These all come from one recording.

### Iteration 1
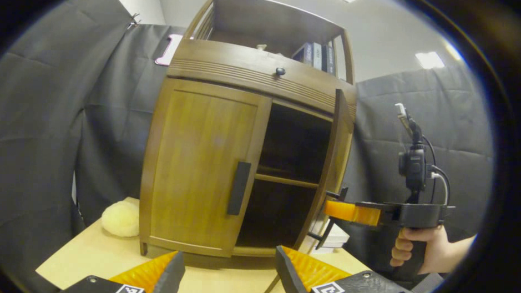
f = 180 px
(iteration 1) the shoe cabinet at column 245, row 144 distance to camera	43.3 centimeters.

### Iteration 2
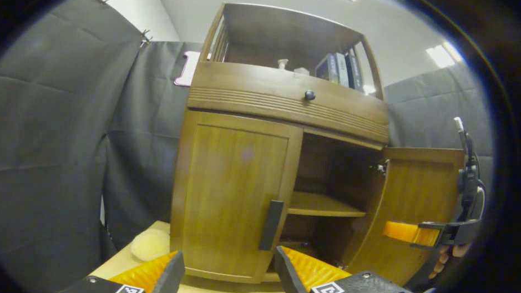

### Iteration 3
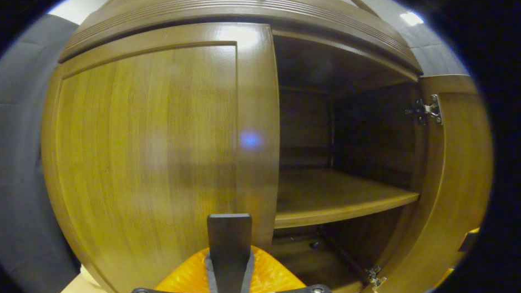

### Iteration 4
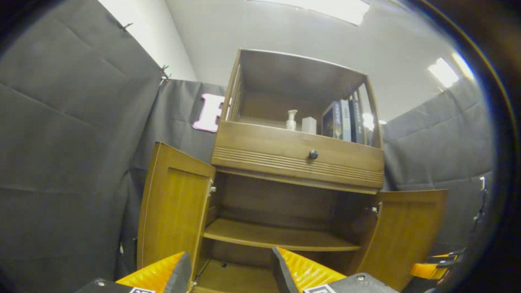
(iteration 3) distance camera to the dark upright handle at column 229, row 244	10.5 centimeters.
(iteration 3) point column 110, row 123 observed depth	12.0 centimeters.
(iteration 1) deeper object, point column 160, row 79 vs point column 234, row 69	Point column 160, row 79.
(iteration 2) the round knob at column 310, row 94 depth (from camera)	44.8 centimeters.
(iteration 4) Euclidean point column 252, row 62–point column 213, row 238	91.1 centimeters.
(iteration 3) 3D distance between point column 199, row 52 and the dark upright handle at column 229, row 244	18.3 centimeters.
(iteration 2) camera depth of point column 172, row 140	94.3 centimeters.
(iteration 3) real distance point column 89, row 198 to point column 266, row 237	18.9 centimeters.
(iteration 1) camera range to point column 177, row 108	38.5 centimeters.
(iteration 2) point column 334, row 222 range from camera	64.5 centimeters.
